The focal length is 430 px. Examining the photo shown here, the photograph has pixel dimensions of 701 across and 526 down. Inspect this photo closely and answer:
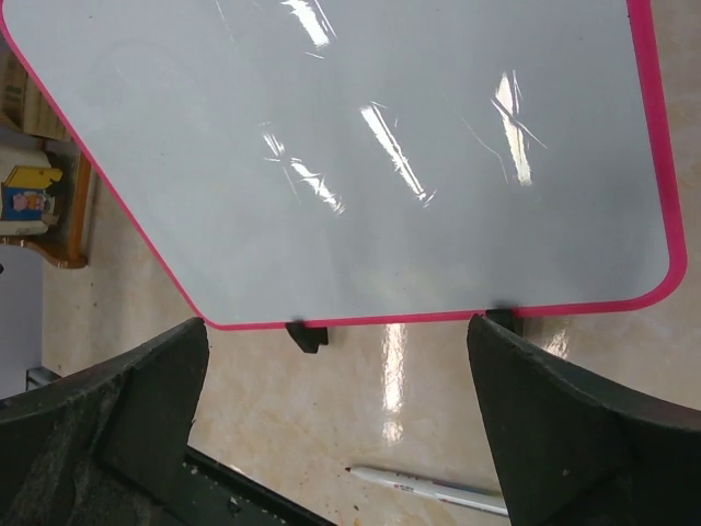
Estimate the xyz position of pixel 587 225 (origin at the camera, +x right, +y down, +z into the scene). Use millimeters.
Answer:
(101, -18, 181)

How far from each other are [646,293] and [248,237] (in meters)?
0.227

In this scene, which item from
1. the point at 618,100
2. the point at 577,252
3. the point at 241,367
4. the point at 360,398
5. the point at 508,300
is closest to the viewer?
the point at 618,100

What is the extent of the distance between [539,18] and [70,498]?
0.188 metres

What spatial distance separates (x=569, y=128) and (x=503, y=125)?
0.025 meters

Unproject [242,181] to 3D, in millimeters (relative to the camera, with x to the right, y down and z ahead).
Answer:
(-66, -52, 263)

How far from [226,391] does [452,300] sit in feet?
0.888

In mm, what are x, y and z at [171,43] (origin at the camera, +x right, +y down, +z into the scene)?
(-97, -121, 231)

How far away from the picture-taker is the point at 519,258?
0.672ft

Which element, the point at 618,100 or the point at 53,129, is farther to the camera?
the point at 53,129

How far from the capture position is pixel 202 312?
0.379 m

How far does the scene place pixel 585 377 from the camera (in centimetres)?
9.2

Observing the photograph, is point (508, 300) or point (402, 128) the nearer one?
point (402, 128)

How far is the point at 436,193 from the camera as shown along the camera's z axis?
0.207m

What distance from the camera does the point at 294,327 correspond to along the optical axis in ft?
1.025

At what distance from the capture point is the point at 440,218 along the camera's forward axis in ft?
0.700

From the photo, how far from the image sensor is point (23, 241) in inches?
23.43

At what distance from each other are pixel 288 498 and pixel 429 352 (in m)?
0.195

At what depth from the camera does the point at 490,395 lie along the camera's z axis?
0.126 m

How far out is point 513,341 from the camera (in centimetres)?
11.7

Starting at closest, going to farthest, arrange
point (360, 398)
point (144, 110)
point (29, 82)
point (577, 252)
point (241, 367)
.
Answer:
point (577, 252) < point (144, 110) < point (360, 398) < point (241, 367) < point (29, 82)

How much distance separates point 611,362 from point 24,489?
9.62 inches

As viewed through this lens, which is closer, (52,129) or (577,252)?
(577,252)
